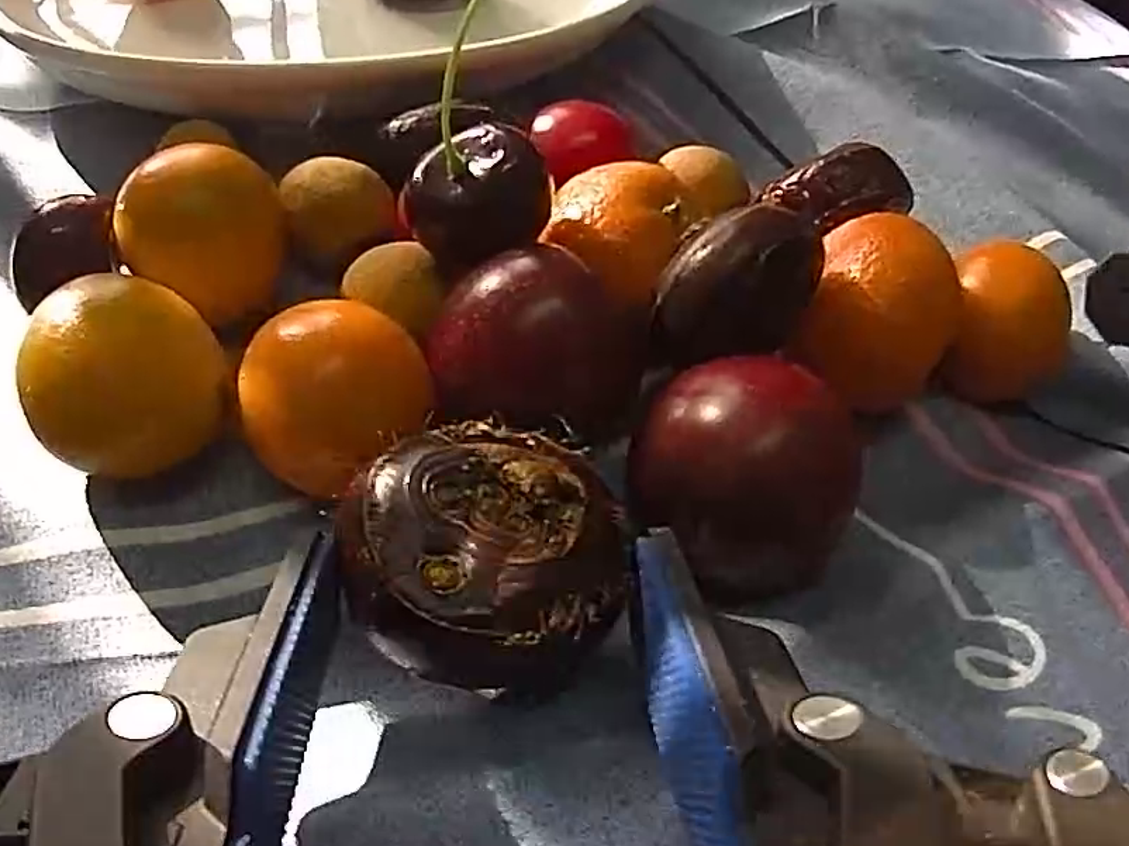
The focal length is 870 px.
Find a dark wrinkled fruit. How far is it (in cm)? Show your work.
Pixel: (486, 563)
Edges: (342, 558), (625, 558)
Apparent span = 625 − 342 = 283 px
Real span ≈ 3.9 cm
Distance = focal length × real span ÷ apparent span = 870 × 3.9 ÷ 283 = 12.0 cm
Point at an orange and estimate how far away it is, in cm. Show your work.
Pixel: (337, 386)
Edges: (252, 449), (402, 328)
Apparent span = √((402 − 252)² + (449 − 328)²) = 193 px
Real span ≈ 3.4 cm
Distance = focal length × real span ÷ apparent span = 870 × 3.4 ÷ 193 = 15.3 cm
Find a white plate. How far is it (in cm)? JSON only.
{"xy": [282, 30], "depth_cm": 28.6}
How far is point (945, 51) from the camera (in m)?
0.34
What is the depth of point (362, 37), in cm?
28.4
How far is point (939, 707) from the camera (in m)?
0.12
